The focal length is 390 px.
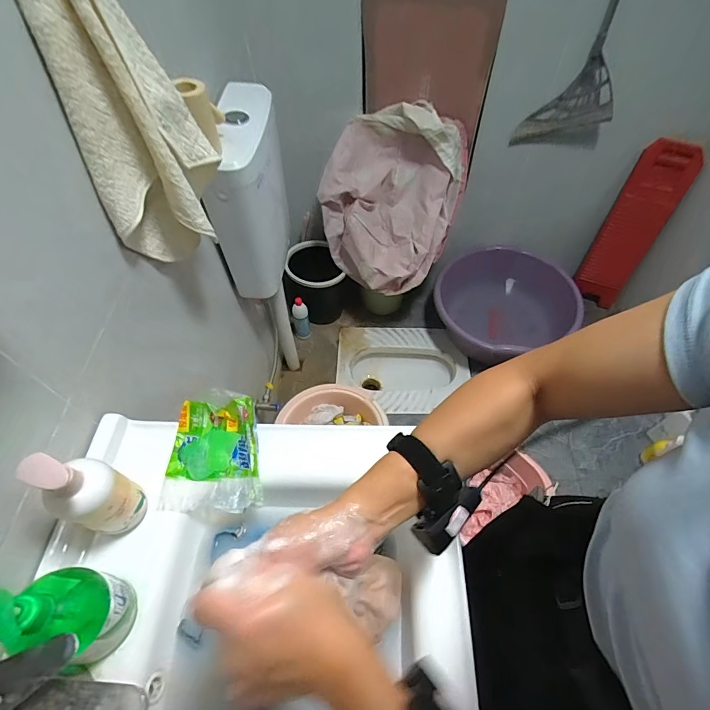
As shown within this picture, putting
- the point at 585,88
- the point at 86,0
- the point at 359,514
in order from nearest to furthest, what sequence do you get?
the point at 359,514 → the point at 86,0 → the point at 585,88

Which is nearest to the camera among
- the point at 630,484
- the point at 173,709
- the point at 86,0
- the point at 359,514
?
the point at 630,484

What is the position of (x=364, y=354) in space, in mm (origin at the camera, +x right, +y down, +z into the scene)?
(47, 7, 1665)

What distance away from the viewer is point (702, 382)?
0.686 ft

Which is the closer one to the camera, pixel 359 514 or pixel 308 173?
pixel 359 514

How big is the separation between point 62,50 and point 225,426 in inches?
18.12

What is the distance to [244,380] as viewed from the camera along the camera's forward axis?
1.46 m

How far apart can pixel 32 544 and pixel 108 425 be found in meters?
0.16

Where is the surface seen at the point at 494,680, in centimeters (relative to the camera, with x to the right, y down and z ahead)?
(13.7, 31.8, 33.8)

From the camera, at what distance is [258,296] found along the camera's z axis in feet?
3.61

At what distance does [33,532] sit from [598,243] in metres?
1.84

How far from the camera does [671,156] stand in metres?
1.33

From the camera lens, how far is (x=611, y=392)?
248mm

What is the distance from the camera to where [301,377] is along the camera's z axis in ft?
5.21

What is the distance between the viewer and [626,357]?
0.24 m

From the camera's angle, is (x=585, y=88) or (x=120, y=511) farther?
(x=585, y=88)

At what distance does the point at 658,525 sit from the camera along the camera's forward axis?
196 mm

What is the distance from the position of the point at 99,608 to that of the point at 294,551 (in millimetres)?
295

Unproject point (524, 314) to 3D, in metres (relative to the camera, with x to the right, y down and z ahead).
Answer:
(0.793, -0.179, 1.766)

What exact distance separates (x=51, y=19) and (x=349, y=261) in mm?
1064

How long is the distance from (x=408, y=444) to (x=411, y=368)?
4.601 ft

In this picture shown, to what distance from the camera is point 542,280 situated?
5.551 feet

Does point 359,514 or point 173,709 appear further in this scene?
point 173,709
